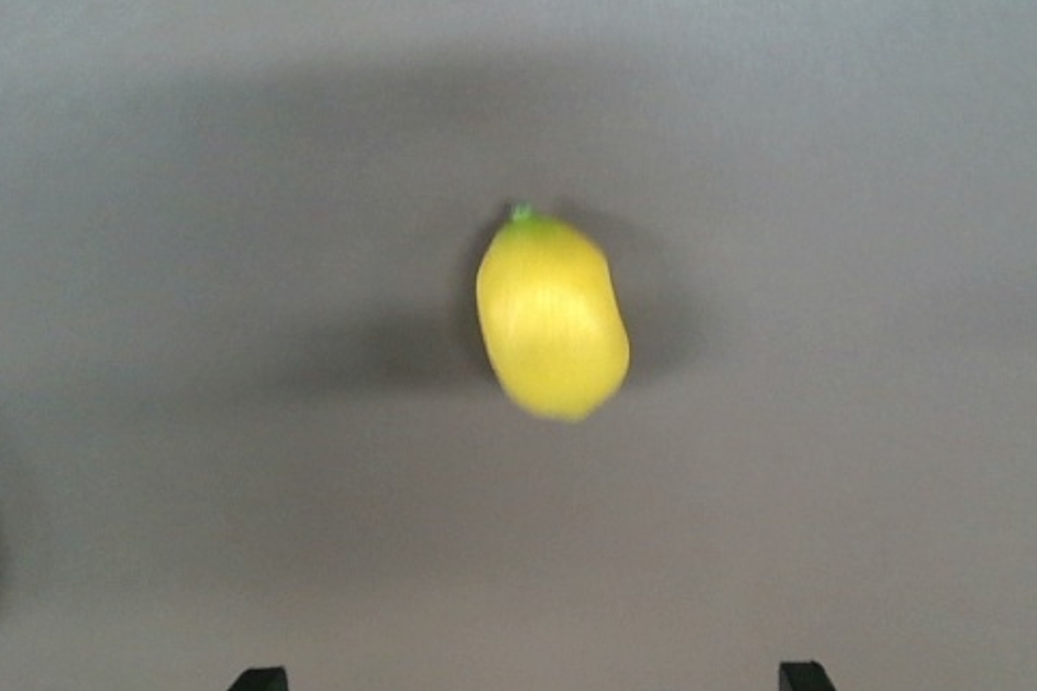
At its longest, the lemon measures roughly 97 mm.
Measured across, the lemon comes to 57 mm.
